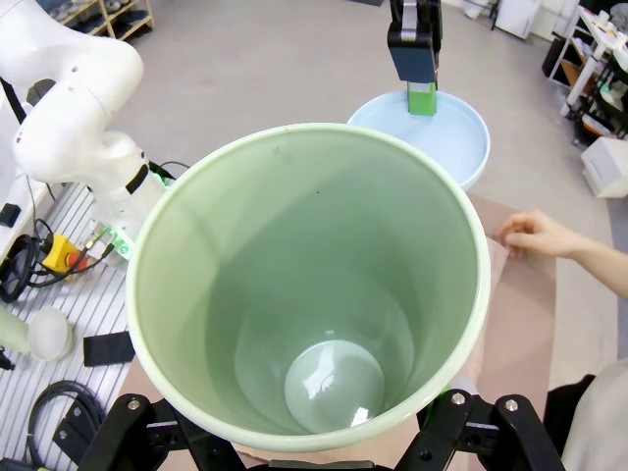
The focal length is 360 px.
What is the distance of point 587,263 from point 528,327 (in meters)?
0.132

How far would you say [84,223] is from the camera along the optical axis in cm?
70.8

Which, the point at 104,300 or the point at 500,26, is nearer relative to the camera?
the point at 104,300

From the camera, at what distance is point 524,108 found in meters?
2.047

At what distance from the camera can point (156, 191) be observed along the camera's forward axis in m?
0.614

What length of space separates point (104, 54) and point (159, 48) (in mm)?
2550

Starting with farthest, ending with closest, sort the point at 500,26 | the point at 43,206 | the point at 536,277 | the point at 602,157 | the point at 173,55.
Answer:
the point at 500,26
the point at 173,55
the point at 602,157
the point at 43,206
the point at 536,277

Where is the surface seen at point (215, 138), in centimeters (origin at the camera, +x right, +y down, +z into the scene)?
(-56.6, -57.4, 182.6)

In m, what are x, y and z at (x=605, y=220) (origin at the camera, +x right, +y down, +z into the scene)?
(1.687, -0.142, 1.612)

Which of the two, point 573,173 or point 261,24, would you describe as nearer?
point 573,173

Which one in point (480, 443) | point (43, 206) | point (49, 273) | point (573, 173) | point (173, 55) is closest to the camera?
point (480, 443)

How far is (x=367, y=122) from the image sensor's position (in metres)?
0.281

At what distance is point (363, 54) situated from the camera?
2243 mm

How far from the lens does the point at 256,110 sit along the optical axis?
193.1 centimetres

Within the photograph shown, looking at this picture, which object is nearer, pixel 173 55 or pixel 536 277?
pixel 536 277

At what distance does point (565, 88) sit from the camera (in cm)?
224.6

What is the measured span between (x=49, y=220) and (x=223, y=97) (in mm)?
1540

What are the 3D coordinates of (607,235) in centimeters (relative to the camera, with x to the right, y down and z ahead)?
(165.0, -4.8, 156.2)

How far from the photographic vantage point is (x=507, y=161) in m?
1.787

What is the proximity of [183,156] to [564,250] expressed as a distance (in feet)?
5.876

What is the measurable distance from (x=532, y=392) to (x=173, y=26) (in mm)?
3362

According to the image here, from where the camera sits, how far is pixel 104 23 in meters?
2.014

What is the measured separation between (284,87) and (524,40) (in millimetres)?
2456
